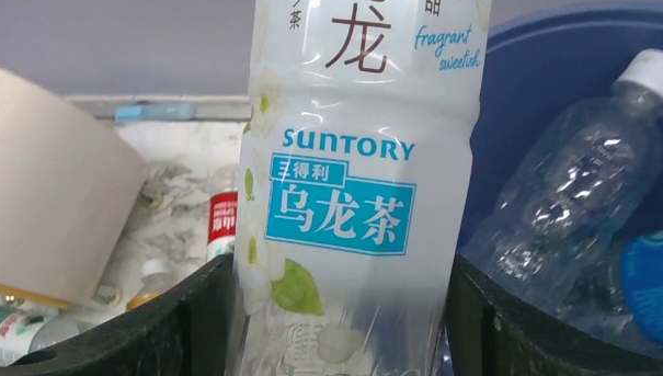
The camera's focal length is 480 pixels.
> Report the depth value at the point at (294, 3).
About 0.112m.
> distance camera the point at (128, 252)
About 0.590m.
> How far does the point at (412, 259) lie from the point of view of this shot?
About 0.113m.
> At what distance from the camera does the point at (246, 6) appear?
About 0.474m.
